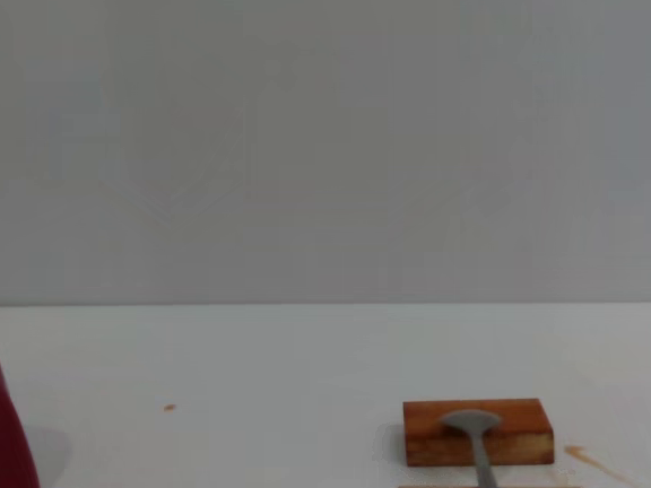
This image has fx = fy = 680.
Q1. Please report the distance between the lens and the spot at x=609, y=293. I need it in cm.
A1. 45.0

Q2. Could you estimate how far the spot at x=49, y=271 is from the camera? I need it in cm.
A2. 53.0

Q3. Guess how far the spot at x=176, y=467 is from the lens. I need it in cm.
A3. 30.4

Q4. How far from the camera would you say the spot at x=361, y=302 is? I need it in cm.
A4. 48.6

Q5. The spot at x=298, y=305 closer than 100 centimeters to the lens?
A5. Yep

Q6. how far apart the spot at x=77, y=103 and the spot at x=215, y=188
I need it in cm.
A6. 11.1

